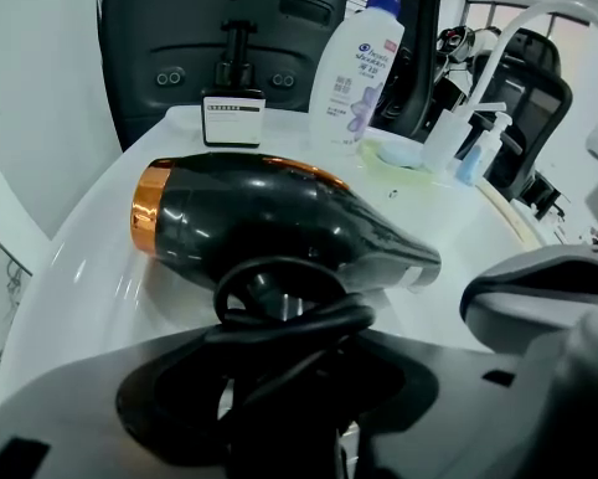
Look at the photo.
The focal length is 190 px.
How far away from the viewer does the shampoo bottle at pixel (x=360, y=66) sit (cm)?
15.4 centimetres or so.

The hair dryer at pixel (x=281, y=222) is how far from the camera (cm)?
It's about 8.5 centimetres away.

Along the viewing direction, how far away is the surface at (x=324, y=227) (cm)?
About 9.2 centimetres from the camera.

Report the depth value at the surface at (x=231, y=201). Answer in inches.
Maybe 3.2 inches.

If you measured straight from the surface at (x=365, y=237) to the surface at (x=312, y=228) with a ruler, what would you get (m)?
My estimate is 0.035 metres.

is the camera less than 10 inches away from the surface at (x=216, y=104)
yep

